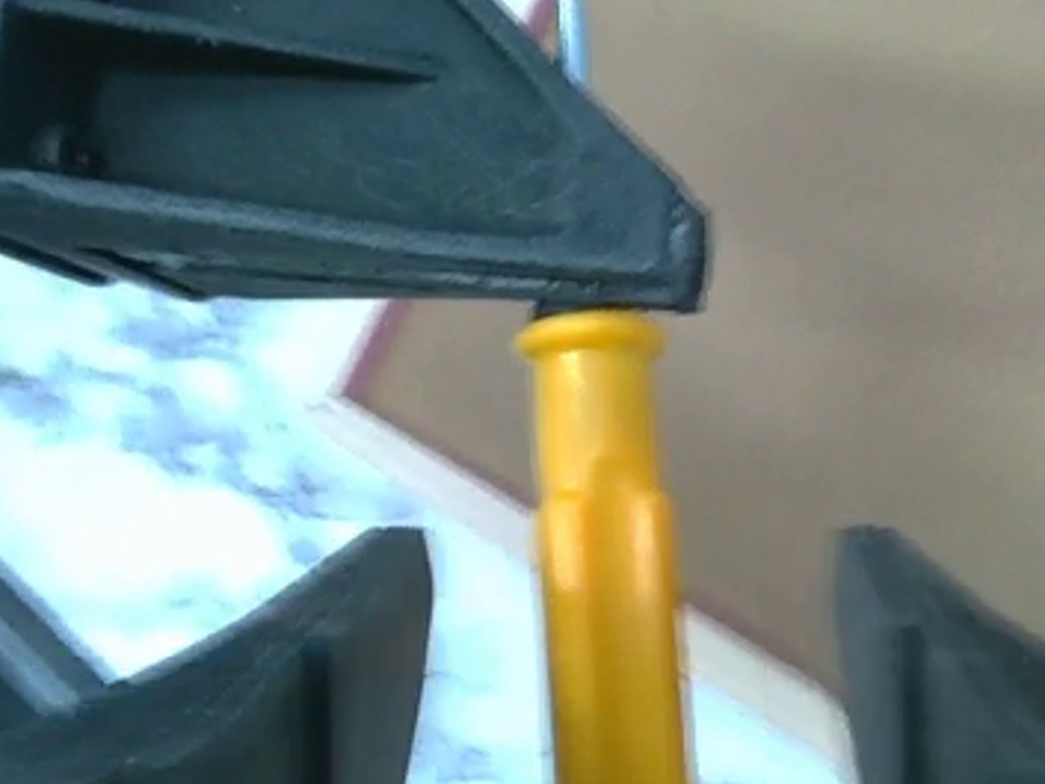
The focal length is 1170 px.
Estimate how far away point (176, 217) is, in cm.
13.3
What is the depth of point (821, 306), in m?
0.321
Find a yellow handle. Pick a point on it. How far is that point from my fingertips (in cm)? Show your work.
Where the fingertips would meet: pixel (632, 556), depth ≈ 14.9 cm
Yellow handle: pixel (608, 667), depth ≈ 13.0 cm
Forward = object depth - fingertip depth = 13.0 - 14.9 = -1.9 cm
Right of the fingertips ≈ -0.2 cm
Down from the fingertips ≈ 1.0 cm
Total distance = √(forward² + right² + down²) = √((-1.9)² + (-0.2)² + 1.0²) = 2.2 cm
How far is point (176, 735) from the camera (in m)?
0.082
